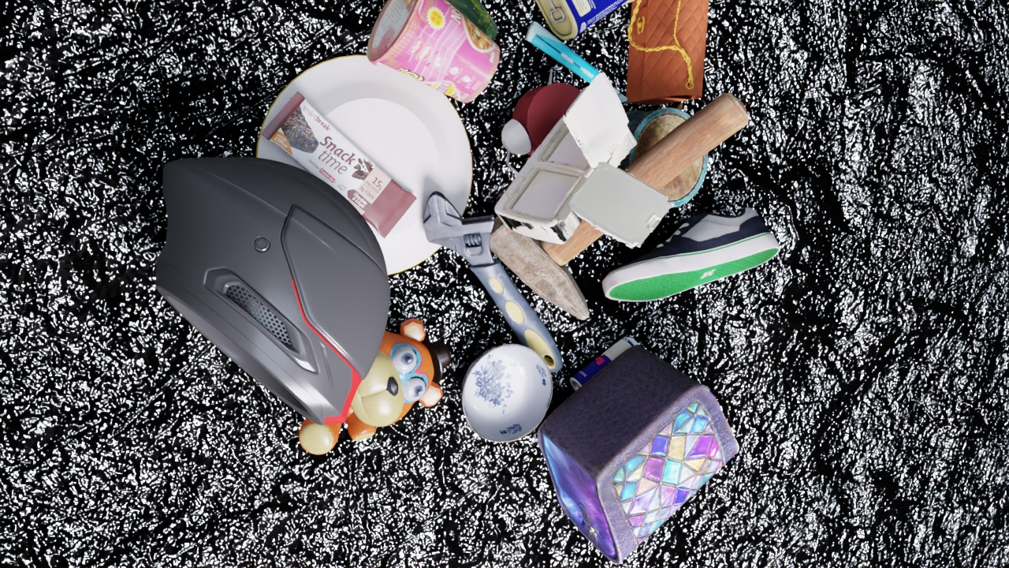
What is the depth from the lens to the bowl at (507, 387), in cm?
83.8
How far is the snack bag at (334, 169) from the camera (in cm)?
72.2
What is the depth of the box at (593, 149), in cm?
68.9
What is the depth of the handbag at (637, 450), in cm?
87.9
